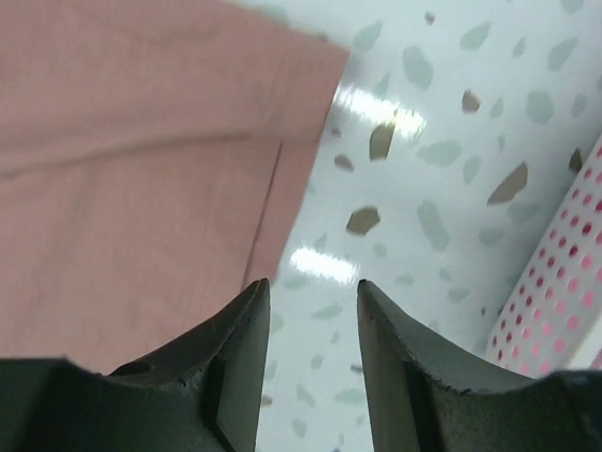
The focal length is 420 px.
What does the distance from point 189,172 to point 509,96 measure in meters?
0.16

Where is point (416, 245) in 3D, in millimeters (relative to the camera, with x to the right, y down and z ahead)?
(64, 11, 231)

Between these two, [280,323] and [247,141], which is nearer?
[247,141]

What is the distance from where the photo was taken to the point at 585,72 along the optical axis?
0.20 metres

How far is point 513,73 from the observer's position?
0.20 m

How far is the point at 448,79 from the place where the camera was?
0.668 ft

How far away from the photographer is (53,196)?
0.22m

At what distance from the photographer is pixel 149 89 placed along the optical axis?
0.20 meters

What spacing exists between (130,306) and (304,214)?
4.38 inches

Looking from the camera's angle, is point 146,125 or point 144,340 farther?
point 144,340

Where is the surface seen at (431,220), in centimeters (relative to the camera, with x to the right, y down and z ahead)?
(7.1, -0.3, 22.7)

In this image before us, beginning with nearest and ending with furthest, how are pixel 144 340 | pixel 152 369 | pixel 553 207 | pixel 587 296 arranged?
pixel 152 369
pixel 587 296
pixel 553 207
pixel 144 340

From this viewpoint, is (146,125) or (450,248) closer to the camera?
(146,125)

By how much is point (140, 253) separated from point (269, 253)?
6.9cm

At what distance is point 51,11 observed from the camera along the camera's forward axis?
0.19 m

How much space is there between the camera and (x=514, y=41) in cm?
19.9

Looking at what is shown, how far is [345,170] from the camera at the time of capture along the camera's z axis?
0.22 m

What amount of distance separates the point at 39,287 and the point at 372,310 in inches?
8.07

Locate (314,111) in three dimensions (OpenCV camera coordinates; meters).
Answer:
(0.007, -0.055, 0.205)

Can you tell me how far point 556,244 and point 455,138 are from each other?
7.2 centimetres

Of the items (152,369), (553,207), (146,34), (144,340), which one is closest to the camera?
(152,369)

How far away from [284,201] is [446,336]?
0.13 m

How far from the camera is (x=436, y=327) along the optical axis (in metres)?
0.25
